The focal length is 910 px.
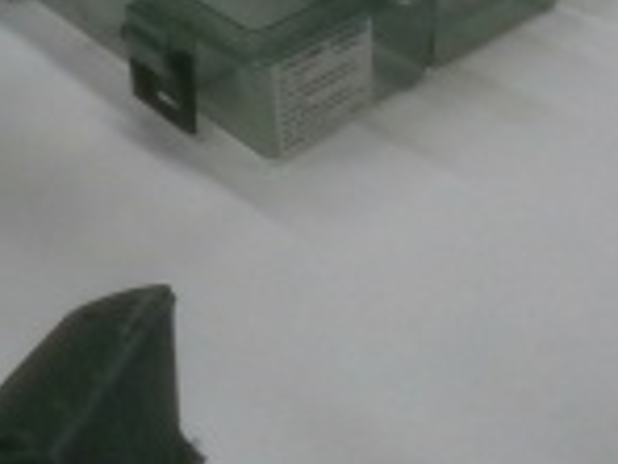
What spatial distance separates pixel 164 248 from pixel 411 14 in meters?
0.097

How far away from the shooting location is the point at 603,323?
0.209 meters

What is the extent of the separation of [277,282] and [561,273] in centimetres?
7.0

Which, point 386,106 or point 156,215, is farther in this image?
point 386,106

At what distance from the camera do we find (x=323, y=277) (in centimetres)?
22.7

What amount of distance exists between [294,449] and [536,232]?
0.288 feet

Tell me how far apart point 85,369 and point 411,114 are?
20.4 cm

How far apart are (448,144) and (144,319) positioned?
182 millimetres

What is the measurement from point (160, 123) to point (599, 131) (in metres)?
0.129

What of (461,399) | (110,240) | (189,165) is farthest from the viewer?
(189,165)

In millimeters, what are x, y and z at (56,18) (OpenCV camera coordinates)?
(-86, -73, 324)

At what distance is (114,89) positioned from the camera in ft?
0.957

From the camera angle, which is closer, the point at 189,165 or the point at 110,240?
the point at 110,240

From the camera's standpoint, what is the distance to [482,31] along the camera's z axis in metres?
0.289

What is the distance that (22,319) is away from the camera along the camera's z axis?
8.81 inches

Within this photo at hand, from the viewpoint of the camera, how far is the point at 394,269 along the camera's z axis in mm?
227

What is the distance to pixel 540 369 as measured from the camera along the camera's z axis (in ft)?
0.660

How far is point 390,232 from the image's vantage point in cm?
23.7

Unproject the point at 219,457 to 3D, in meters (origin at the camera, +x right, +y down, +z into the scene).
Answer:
(-0.019, 0.048, 0.191)

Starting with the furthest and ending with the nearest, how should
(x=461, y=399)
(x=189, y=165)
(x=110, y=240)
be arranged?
(x=189, y=165), (x=110, y=240), (x=461, y=399)

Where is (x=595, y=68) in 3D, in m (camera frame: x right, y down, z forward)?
(0.090, -0.051, 0.282)

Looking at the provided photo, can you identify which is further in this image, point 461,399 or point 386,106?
point 386,106

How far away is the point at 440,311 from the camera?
0.708ft
